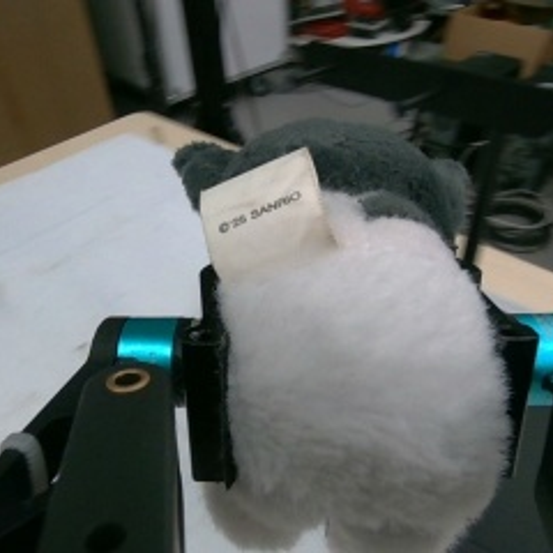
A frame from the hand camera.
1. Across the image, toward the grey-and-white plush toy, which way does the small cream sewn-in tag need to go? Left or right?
right
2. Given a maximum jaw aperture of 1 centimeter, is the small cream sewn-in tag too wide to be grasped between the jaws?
yep
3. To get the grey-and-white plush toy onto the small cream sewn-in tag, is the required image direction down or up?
up
